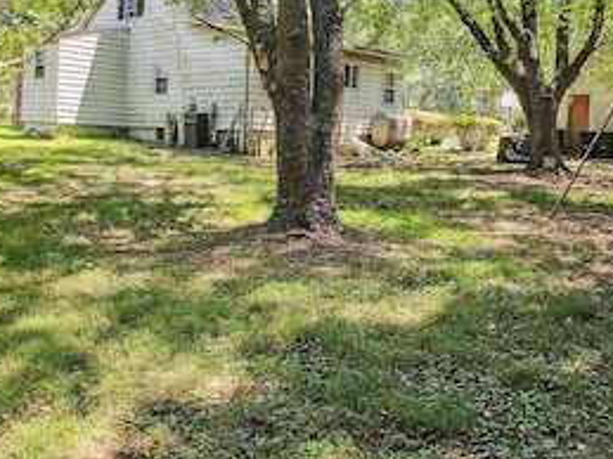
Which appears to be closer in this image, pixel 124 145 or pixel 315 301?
pixel 315 301

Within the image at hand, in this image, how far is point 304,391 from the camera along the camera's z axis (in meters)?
3.73

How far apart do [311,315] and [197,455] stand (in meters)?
1.81

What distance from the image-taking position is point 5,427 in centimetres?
341

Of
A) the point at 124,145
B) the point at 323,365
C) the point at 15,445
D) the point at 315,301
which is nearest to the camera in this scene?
the point at 15,445

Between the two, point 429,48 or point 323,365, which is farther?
point 429,48

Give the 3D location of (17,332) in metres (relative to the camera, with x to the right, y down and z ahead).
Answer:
(-1.78, 0.61, 4.59)

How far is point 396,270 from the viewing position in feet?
19.9

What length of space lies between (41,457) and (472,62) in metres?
20.4

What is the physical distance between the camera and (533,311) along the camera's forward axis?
502 centimetres

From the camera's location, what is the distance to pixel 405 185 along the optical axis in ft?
40.0

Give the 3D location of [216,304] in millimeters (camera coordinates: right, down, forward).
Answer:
(-621, 508, 5098)

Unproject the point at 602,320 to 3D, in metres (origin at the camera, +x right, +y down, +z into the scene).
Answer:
(2.18, 0.66, 4.84)

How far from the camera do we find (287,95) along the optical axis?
22.1 feet

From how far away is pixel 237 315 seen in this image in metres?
4.86

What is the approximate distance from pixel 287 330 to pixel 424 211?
16.8ft

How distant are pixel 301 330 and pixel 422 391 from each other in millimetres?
1121

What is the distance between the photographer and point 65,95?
19947 millimetres

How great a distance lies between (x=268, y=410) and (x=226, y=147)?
48.9 ft

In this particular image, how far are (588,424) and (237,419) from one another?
5.63 feet

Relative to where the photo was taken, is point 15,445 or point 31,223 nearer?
point 15,445

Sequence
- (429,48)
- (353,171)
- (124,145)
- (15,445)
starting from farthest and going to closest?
(429,48) → (124,145) → (353,171) → (15,445)

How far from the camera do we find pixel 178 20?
19054 mm
